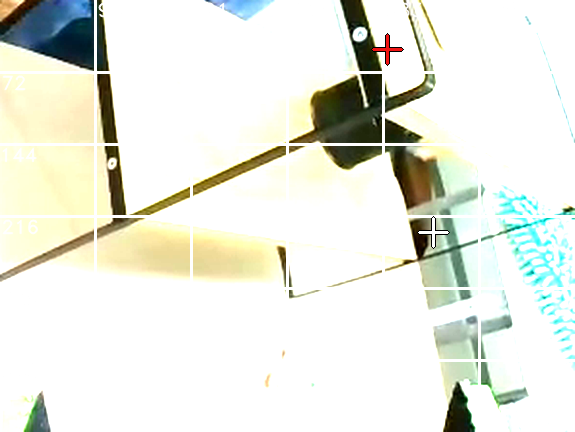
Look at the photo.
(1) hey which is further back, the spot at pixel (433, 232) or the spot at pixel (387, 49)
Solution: spot at pixel (433, 232)
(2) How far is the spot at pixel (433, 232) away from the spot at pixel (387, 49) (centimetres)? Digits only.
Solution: 331
